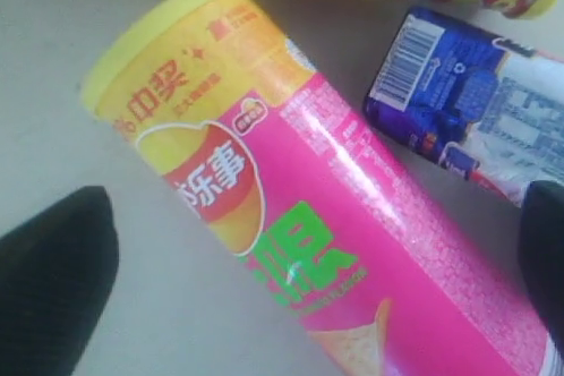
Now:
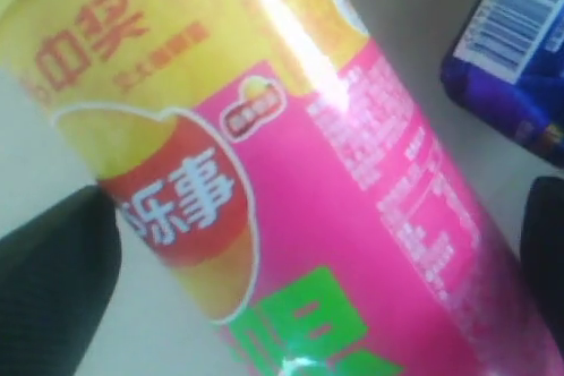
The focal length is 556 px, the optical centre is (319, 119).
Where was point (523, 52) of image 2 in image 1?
[407, 92]
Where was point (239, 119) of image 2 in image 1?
[243, 122]
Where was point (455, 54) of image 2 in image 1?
[370, 95]
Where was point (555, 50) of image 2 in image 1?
[424, 90]
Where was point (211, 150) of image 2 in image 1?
[229, 141]
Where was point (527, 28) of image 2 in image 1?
[408, 78]
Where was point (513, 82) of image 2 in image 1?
[403, 110]
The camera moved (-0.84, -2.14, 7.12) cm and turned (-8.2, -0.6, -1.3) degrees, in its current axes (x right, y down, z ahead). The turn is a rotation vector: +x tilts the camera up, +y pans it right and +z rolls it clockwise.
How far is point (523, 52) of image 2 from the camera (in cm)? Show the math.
In image 1: (407, 92)
Lens distortion: small
With the camera's turn undone = (407, 92) rotated by (8.2, 0.6, 1.3) degrees = (416, 13)
Shift in x = 416 - 523 = -107 px
Pixels from centre = 416 - 319 = 97 px
Depth = (focal length * move right - pixels from centre * move ahead) / shift = (556 * (-0.84) - 97 * 7.12) / (-107) = (-467.04 - 690.64) / (-107) = -1157.68 / (-107) = 10.8 cm
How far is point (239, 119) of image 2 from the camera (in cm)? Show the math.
In image 1: (243, 122)
Lens distortion: small
With the camera's turn undone = (243, 122) rotated by (8.2, 0.6, 1.3) degrees = (249, 40)
Shift in y = 40 - 119 = -79 px
Pixels from centre = 40 - 119 = -79 px
Depth = (focal length * move down - pixels from centre * move ahead) / shift = (556 * (-2.14) - (-79) * 7.12) / (-79) = (-1189.84 - (-562.48)) / (-79) = -627.36 / (-79) = 7.9 cm
